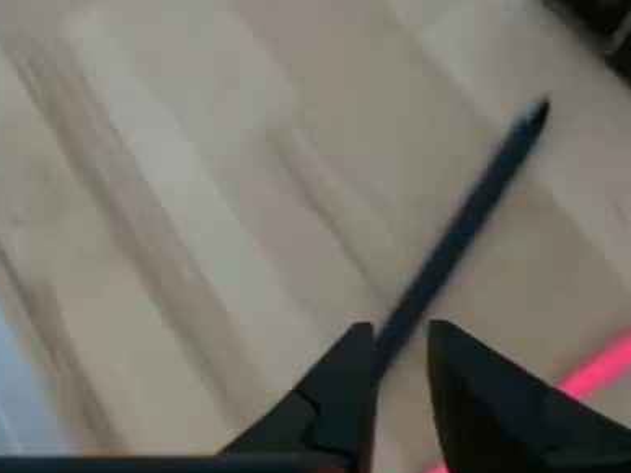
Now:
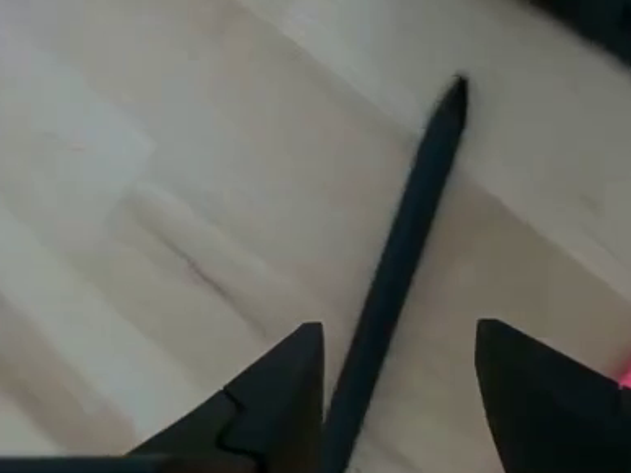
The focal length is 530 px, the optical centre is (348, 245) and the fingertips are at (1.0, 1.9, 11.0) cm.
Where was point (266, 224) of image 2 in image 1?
[369, 170]
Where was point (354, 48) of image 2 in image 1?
[468, 61]
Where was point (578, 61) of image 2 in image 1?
[629, 108]
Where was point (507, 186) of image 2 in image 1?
[560, 185]
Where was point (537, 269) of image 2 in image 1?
[567, 252]
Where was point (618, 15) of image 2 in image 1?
out of view
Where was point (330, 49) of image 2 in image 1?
[450, 58]
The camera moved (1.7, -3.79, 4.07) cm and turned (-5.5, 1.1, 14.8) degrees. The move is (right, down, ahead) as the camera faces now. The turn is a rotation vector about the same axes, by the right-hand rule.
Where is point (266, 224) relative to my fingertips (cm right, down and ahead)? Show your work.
In image 1: (369, 170)
Lens distortion: small
Corrected for the turn = (369, 170) rotated by (5.5, -1.1, -14.8) degrees = (332, 116)
Parallax in y = 116 − 224 = -108 px
Pixels from centre = 116 − 245 = -129 px
Depth = (focal length × move down − pixels from centre × move ahead) / parallax = (530 × (-3.79) − (-129) × 4.07) / (-108) = (-2008.7 − (-525.03)) / (-108) = -1483.67 / (-108) = 13.7 cm
Right of the camera = (x − centre x) × depth / focal length = (266 − 348) × 13.7 / 530 = -2.1 cm
Down from the camera = (y − centre y) × depth / focal length = (224 − 245) × 13.7 / 530 = -0.5 cm
From the fingertips = (right, down, depth) − fingertips = (-2.1, -0.5, 13.7) − (1.0, 1.9, 11.0) = (-3.1, -2.4, 2.7) cm
Is that point where the fingertips would close? no
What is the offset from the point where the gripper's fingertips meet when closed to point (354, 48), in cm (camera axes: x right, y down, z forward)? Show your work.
In image 1: (468, 61)
Lens distortion: small
Corrected for the turn = (468, 61) rotated by (5.5, -1.1, -14.8) degrees = (403, -22)
Parallax in y = -22 − 48 = -70 px
Pixels from centre = -22 − 245 = -267 px
Depth = (focal length × move down − pixels from centre × move ahead) / parallax = (530 × (-3.79) − (-267) × 4.07) / (-70) = (-2008.7 − (-1086.69)) / (-70) = -922.01 / (-70) = 13.2 cm
Right of the camera = (x − centre x) × depth / focal length = (354 − 348) × 13.2 / 530 = 0.1 cm
Down from the camera = (y − centre y) × depth / focal length = (48 − 245) × 13.2 / 530 = -4.9 cm
From the fingertips = (right, down, depth) − fingertips = (0.1, -4.9, 13.2) − (1.0, 1.9, 11.0) = (-0.9, -6.8, 2.2) cm
Is that point where the fingertips would close? no
